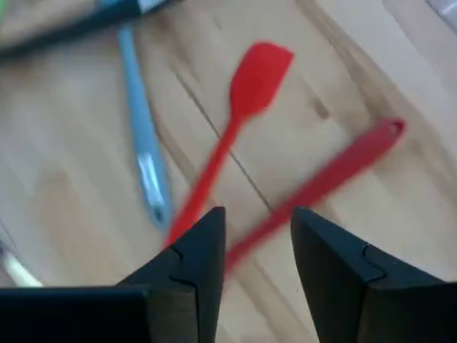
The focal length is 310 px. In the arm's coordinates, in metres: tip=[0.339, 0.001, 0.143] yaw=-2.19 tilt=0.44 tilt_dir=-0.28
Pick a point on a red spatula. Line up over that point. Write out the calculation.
Red spatula: at (268, 58)
Where the gripper would land: (276, 201)
Error right in the image ≈ -0.006 m
Error up in the image ≈ 0.119 m
Image right, in the arm's axes = (cos(yaw), sin(yaw)) = (cos(-2.19), sin(-2.19)) = (-0.580, -0.814)
Image up, in the arm's axes = (-sin(yaw), cos(yaw)) = (0.814, -0.580)
Move = error right × image right + error up × image up = -0.006 × (-0.580, -0.814) + 0.119 × (0.814, -0.580) = (0.100, -0.064) m
Target = tip + move = (0.339, 0.001) + (0.100, -0.064) = (0.439, -0.063) m
Distance to move = √(0.100² + (-0.064)²) = 0.119 m
Lined up already (within 0.02 m)? 0.119 ≥ 0.02, so no
